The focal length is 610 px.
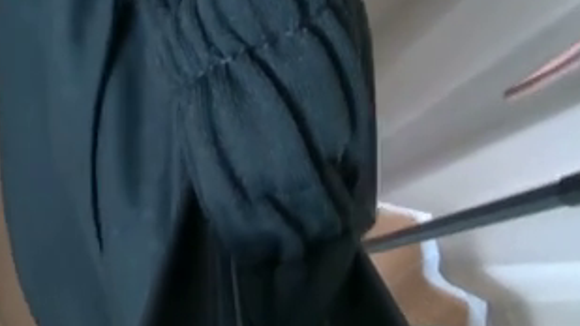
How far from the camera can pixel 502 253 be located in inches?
44.67

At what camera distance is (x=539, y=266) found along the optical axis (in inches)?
41.95

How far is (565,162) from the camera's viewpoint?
0.939m

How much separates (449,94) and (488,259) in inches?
12.61

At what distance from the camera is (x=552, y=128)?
877 millimetres

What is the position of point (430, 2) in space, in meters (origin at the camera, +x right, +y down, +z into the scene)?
(0.209, -0.242, 0.968)

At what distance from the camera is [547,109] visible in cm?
86.6

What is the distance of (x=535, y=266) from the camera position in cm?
107.0

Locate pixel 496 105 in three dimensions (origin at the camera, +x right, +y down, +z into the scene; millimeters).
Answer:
(308, -85, 972)

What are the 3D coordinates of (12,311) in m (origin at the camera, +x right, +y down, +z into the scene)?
(-0.514, 0.276, 1.046)

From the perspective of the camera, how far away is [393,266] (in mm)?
1323

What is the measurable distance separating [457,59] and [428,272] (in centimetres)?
51.3

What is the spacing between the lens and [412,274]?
1321 millimetres

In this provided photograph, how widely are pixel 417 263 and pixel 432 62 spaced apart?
0.482 meters

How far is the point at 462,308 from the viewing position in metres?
1.335
